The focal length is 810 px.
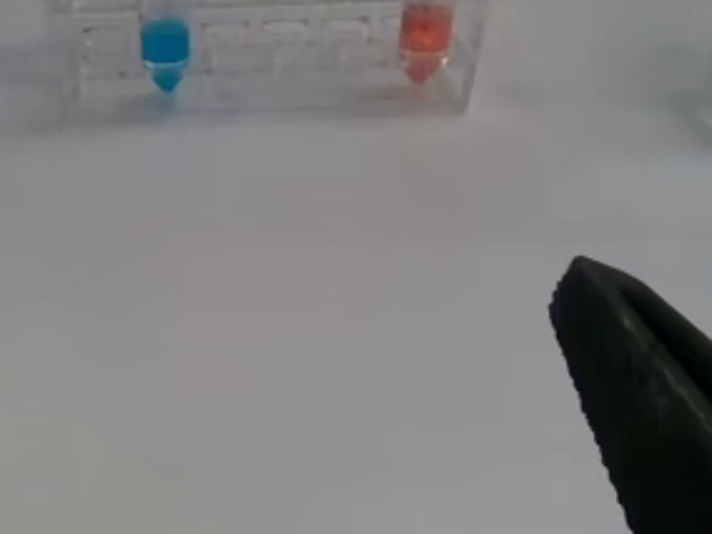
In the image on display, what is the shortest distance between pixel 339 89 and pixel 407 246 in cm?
13.9

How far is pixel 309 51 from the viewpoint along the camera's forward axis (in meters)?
0.467

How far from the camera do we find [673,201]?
1.441 ft

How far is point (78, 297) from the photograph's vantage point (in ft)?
1.105

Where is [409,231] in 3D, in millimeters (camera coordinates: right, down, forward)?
(23, -16, 399)

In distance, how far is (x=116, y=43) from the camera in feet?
1.429

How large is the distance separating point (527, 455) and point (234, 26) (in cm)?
27.6

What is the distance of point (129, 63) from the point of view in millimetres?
445

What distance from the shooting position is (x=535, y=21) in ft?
2.005

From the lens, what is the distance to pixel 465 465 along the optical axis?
291 millimetres

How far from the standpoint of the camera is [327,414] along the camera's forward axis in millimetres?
302

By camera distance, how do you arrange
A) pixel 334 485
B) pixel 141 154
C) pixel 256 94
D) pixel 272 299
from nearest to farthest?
1. pixel 334 485
2. pixel 272 299
3. pixel 141 154
4. pixel 256 94

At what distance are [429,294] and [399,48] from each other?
17.9 centimetres

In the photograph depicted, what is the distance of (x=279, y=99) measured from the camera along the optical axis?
0.478 metres

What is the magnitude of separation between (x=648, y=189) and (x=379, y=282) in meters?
0.159

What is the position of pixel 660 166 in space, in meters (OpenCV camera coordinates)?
(0.152, -0.051, 0.465)

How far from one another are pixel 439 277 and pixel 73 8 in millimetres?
240

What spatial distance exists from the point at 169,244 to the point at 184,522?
152 millimetres

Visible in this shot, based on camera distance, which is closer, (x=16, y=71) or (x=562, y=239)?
(x=562, y=239)

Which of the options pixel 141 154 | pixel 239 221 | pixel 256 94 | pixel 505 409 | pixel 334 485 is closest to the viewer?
pixel 334 485

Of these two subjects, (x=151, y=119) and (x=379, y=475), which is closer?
(x=379, y=475)

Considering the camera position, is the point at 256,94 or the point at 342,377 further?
the point at 256,94

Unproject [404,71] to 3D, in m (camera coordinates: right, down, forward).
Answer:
(0.025, -0.112, 0.489)
